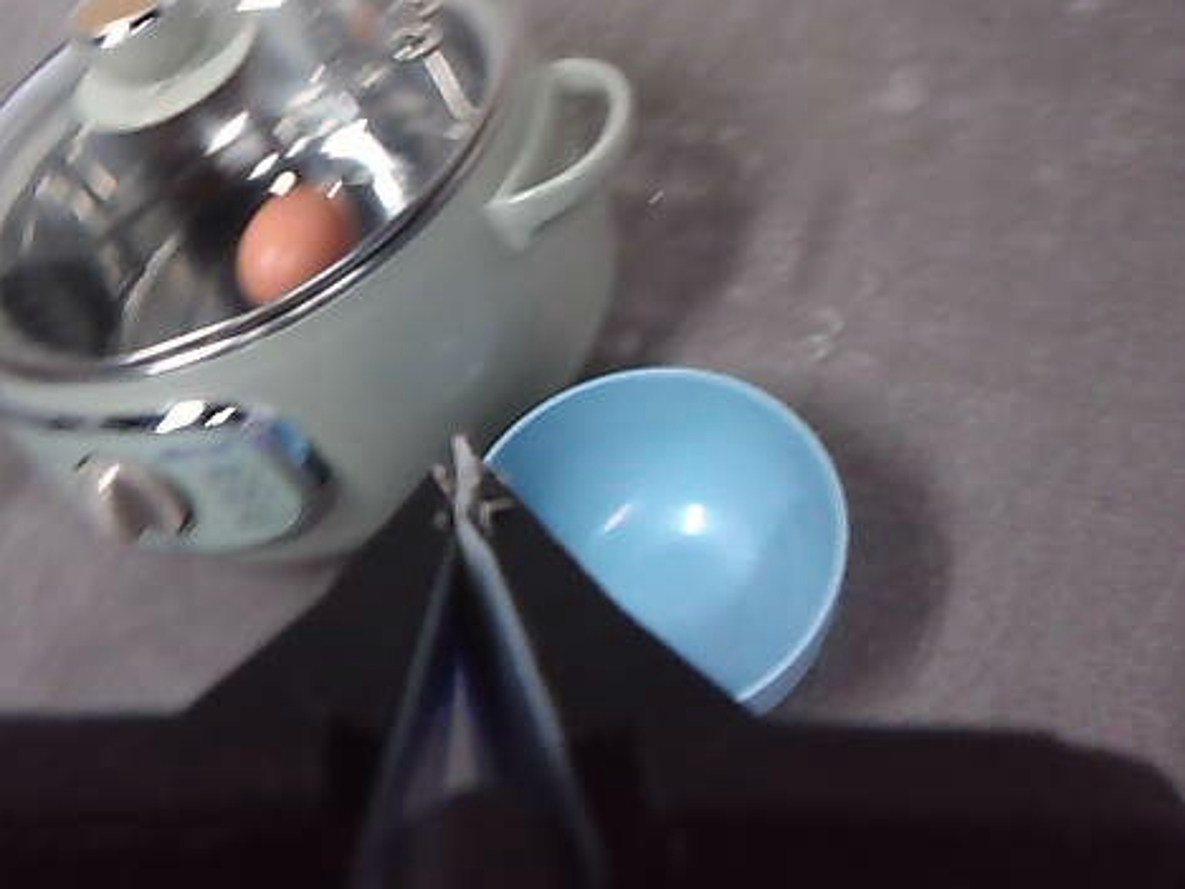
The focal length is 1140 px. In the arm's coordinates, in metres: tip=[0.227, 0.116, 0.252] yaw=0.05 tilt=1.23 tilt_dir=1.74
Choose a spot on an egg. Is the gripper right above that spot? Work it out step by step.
Egg: at (297, 241)
Where the gripper would land: below the picture
Offset right in the picture ≈ -0.114 m
Offset up in the picture ≈ 0.257 m
Picture right, in the arm's axes = (cos(yaw), sin(yaw)) = (cos(0.05), sin(0.05)) = (0.999, 0.050)
Picture up, in the arm's axes = (-sin(yaw), cos(yaw)) = (-0.050, 0.999)
Move = offset right · picture right + offset up · picture up = -0.114 · (0.999, 0.050) + 0.257 · (-0.050, 0.999) = (-0.127, 0.251) m
Target = tip + move = (0.227, 0.116) + (-0.127, 0.251) = (0.100, 0.367) m
Distance to move = √((-0.127)² + 0.251²) = 0.281 m
Lined up (within 0.02 m)? 0.281 ≥ 0.02, so no
